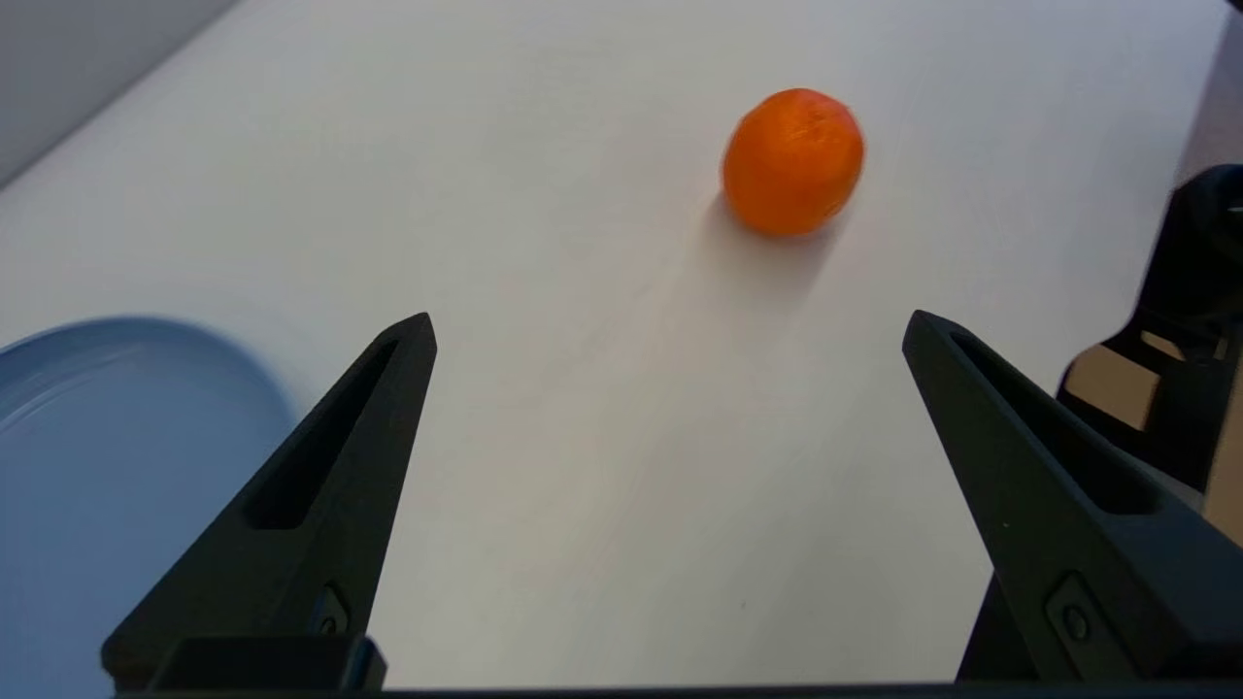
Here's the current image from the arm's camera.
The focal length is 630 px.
Does the orange stretch wider than 8.9 centimetres? no
